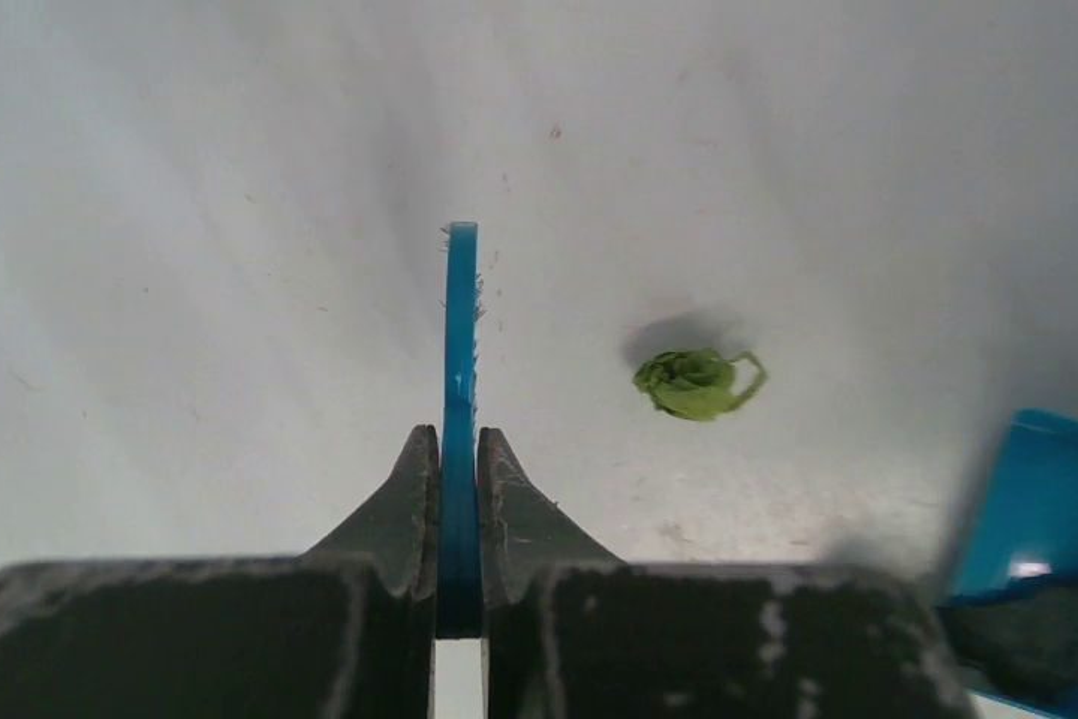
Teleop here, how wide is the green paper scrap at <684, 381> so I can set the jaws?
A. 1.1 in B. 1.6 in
A. 1.1 in
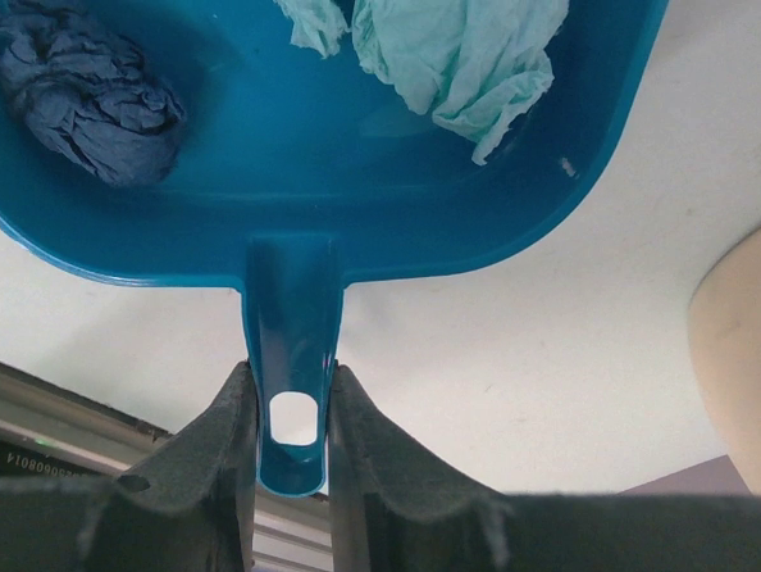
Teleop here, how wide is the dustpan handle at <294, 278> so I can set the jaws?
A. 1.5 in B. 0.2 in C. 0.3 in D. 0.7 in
D. 0.7 in
